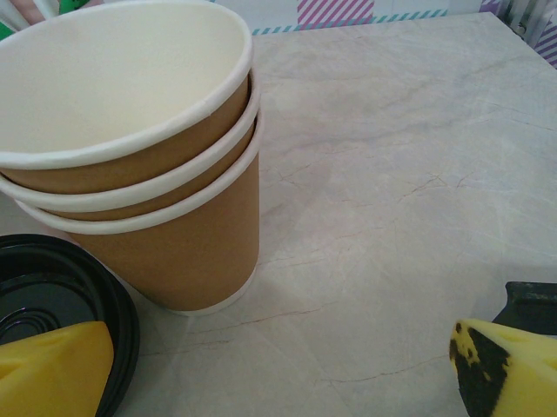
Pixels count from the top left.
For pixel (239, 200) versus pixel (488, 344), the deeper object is pixel (239, 200).
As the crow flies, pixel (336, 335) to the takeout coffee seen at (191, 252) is 85 mm.
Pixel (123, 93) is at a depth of 143 mm.
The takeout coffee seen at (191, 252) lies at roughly 116 mm from the camera.
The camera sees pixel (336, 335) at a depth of 160 mm.
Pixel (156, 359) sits 158 mm from the camera.
